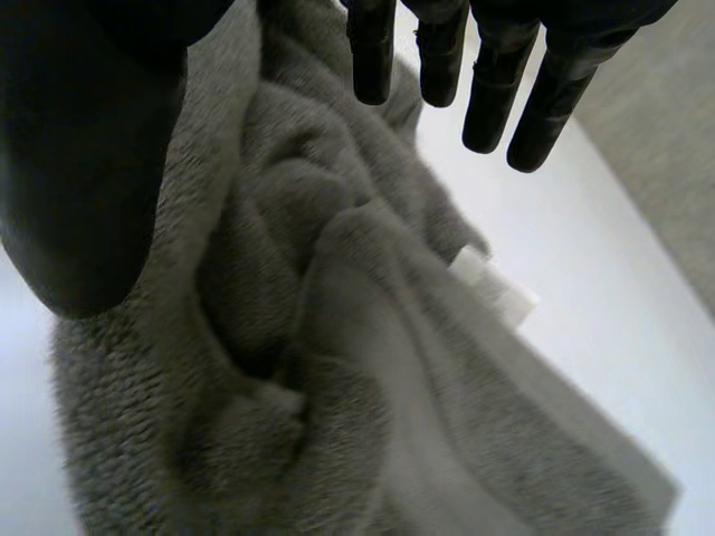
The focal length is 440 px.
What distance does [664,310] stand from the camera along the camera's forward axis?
1.736 ft

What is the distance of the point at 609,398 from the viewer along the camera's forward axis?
38.1 centimetres

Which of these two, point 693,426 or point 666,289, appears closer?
point 693,426

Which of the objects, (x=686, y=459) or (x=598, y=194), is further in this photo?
(x=598, y=194)

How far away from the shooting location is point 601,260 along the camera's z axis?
0.525 metres

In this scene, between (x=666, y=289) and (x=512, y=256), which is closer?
(x=512, y=256)

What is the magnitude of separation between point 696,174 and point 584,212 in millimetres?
205

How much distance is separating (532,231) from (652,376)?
0.612ft

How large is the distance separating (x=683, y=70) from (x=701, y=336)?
1.376ft

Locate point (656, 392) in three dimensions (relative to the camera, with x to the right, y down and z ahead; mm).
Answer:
(291, 123, 419)

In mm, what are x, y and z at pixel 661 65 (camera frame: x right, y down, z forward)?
(497, -321, 702)

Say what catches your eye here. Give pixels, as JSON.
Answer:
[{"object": "white label", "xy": [492, 285]}, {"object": "towel", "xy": [336, 336]}]

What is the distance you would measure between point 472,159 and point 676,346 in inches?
12.35

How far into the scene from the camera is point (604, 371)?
401mm

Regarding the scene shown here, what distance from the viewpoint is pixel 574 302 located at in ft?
1.457

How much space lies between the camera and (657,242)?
0.653m

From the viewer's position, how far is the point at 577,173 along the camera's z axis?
2.160ft

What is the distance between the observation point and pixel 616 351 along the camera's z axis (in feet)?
1.405
